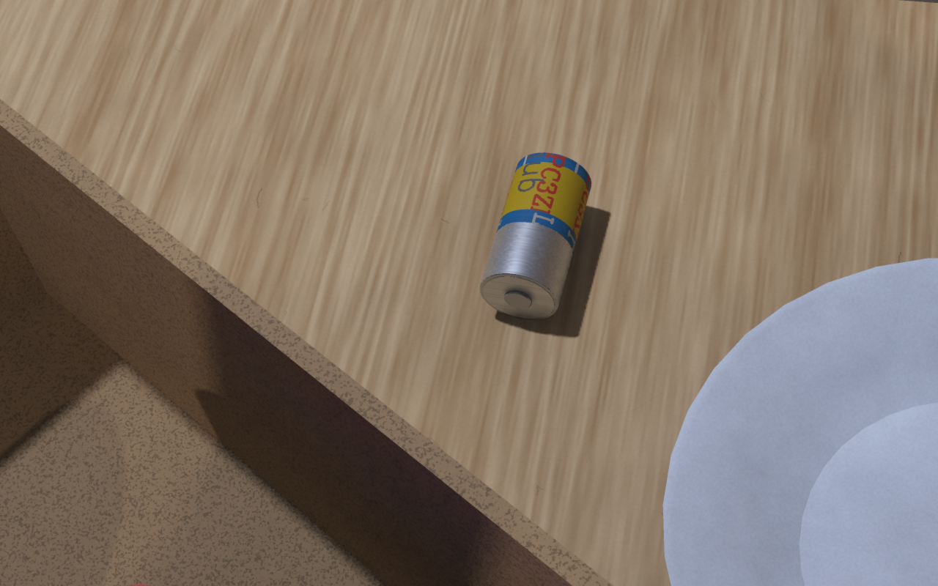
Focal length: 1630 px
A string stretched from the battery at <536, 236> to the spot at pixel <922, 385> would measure 12.8 centimetres.
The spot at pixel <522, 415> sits 51.3 centimetres from the camera.
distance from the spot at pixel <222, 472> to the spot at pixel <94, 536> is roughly 4.3 centimetres
